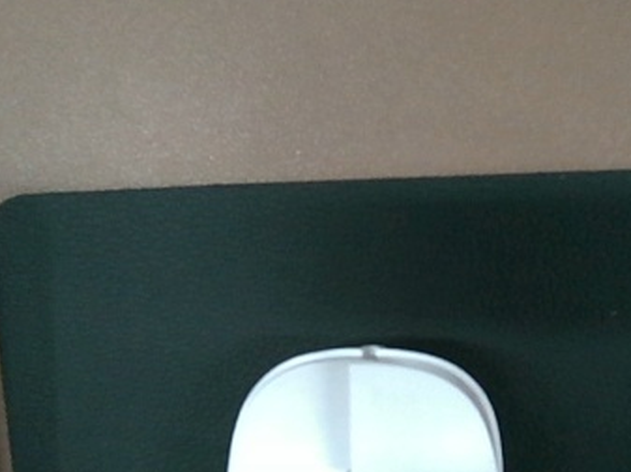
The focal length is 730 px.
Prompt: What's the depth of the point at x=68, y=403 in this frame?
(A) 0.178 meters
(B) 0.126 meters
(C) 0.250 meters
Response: (A)

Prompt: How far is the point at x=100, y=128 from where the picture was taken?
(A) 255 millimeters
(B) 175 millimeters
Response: (B)

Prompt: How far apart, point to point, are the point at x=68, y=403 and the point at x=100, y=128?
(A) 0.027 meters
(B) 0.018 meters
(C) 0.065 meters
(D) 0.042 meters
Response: (C)

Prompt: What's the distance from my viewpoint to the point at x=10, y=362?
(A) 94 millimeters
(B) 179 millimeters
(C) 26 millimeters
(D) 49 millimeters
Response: (B)

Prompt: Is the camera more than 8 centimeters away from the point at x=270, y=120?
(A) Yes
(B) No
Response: (A)

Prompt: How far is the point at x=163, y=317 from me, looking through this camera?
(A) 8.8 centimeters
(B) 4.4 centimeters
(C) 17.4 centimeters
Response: (C)

